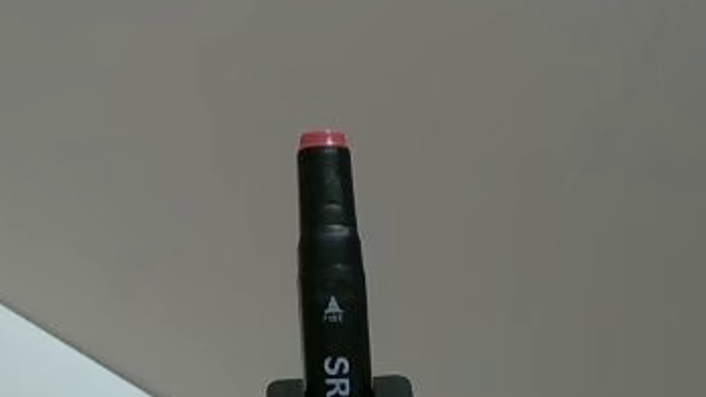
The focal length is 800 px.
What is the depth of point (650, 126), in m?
0.407
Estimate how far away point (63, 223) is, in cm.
56.8
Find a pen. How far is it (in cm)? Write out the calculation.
Location: (329, 260)
Opposite edges: (303, 349), (368, 345)
Size in pixels = √((368 − 303)² + (349 − 345)²) = 65 px
Physical size ≈ 1.3 cm
Distance = focal length × physical size / size in pixels = 800 × 1.3 / 65 = 16.0 cm
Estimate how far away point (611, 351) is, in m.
0.424
